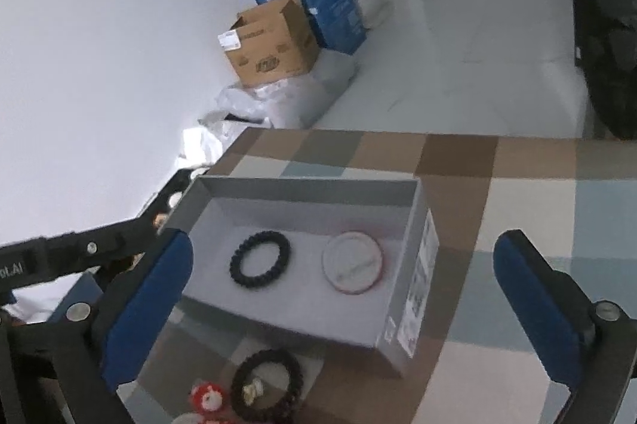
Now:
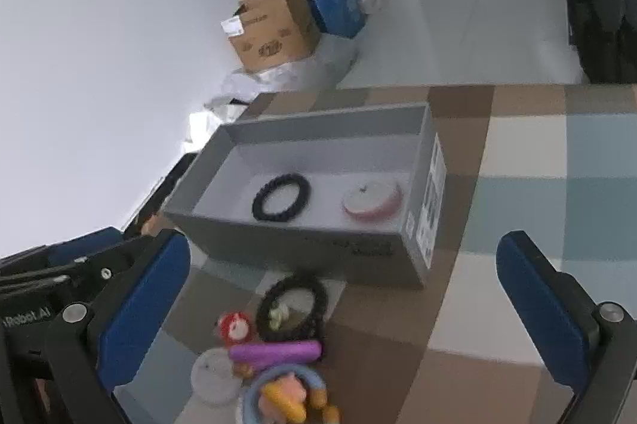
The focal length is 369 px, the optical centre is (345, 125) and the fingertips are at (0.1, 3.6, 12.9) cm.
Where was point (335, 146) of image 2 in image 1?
[318, 210]
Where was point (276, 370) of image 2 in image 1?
out of view
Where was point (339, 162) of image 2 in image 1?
[323, 225]
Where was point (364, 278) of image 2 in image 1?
[342, 360]
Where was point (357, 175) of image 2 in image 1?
[341, 241]
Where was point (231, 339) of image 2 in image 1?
[204, 410]
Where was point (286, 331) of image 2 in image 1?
[259, 410]
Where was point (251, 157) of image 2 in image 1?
[230, 210]
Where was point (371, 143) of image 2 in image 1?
[356, 211]
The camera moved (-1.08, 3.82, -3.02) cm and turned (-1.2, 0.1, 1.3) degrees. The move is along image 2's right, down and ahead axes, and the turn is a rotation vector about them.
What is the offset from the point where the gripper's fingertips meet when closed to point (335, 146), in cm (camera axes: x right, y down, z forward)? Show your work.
Match in image 1: (318, 210)
Lens distortion: small
With the camera's turn undone = (318, 210) rotated by (1.2, -0.1, -1.3) degrees = (319, 203)
Disparity in y = 203 - 146 = 57 px
Pixels from centre = 203 - 125 = 78 px
Depth = (focal length · move down - pixels from centre · move ahead) / disparity = (369 · 3.82 - 78 · (-3.02)) / 57 = (1409.58 - (-235.56)) / 57 = 1645.14 / 57 = 28.9 cm
Right of the camera = (x - centre x) · depth / focal length = (335 - 345) · 28.9 / 369 = -0.8 cm
Down from the camera = (y - centre y) · depth / focal length = (146 - 125) · 28.9 / 369 = 1.6 cm
From the fingertips = (right, down, depth) - fingertips = (-0.8, 1.6, 28.9) - (0.1, 3.6, 12.9) = (-0.9, -2.0, 16.0) cm
Between the fingers? no
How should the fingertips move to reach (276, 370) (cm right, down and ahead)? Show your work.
Match in image 1: out of view, so can't triangulate
Depth ≈ 17.8 cm
Right of the camera ≈ -4.0 cm
Down from the camera ≈ 14.3 cm
From the fingertips = (right, down, depth) - fingertips = (-4.0, 14.3, 17.8) - (0.1, 3.6, 12.9) = (-4.1, 10.7, 4.9) cm
Between the fingers? no
